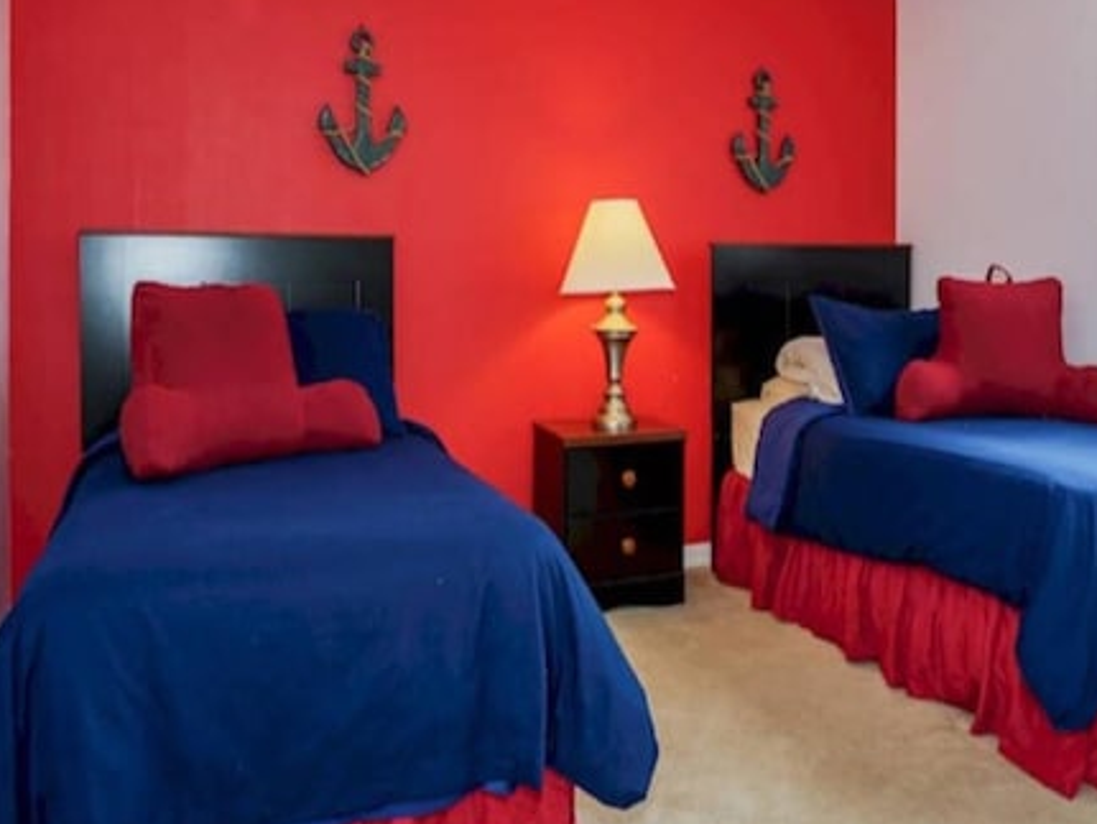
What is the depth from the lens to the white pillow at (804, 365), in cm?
352.0
